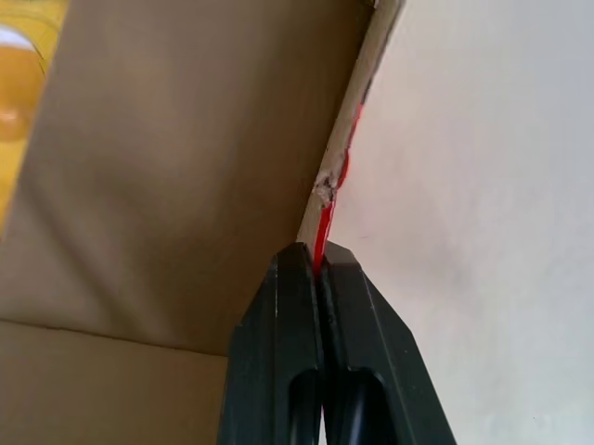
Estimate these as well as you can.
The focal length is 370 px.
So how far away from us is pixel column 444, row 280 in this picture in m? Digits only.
0.119
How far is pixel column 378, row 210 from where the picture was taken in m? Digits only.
0.124
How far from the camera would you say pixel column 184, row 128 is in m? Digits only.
0.127
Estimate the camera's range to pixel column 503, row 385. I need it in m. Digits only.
0.115
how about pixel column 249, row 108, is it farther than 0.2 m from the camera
No.
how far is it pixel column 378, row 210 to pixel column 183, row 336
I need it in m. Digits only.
0.090
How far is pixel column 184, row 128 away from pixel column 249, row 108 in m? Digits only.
0.023
